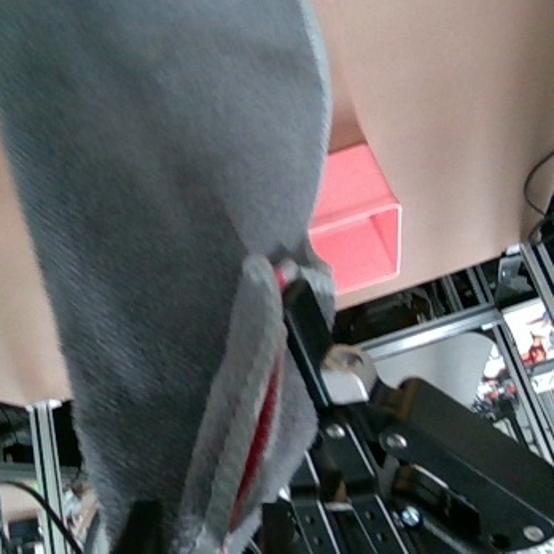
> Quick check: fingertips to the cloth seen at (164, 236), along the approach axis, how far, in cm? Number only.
2.6
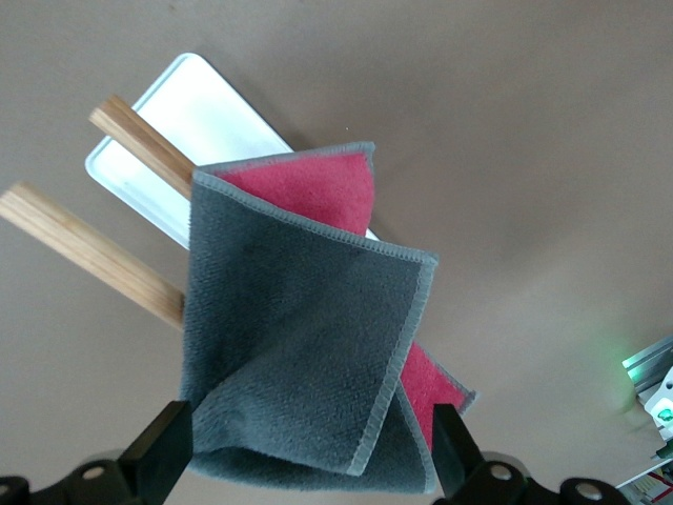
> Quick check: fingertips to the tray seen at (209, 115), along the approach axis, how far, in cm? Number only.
11.0
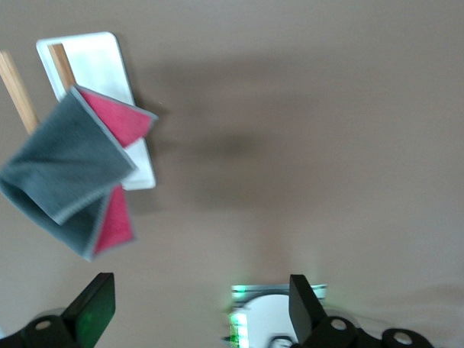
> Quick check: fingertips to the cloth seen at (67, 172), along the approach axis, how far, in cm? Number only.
15.5
